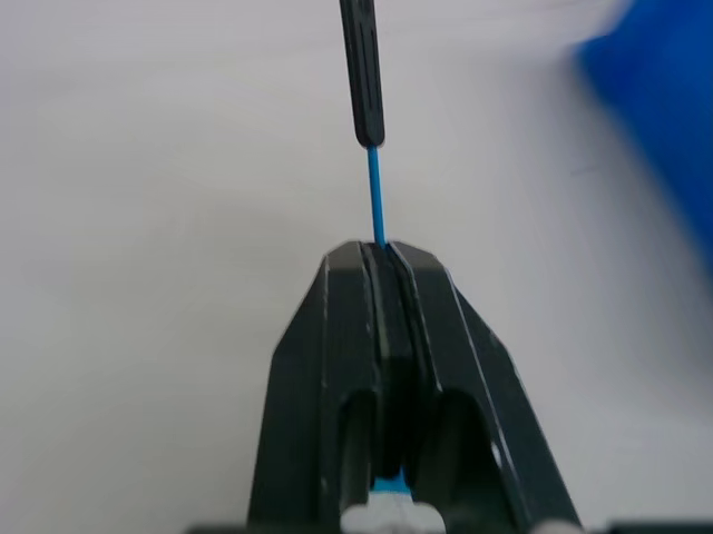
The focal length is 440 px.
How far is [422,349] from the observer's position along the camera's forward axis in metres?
0.061

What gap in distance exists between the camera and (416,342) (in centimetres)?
6.3

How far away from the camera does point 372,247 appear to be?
81 mm

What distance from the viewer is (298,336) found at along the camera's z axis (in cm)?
6.5

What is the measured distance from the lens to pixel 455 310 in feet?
0.217

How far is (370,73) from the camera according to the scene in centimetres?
8.5

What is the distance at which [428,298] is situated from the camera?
0.067 meters

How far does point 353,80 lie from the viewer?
0.282 feet

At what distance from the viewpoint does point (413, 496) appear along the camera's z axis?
6.9 cm
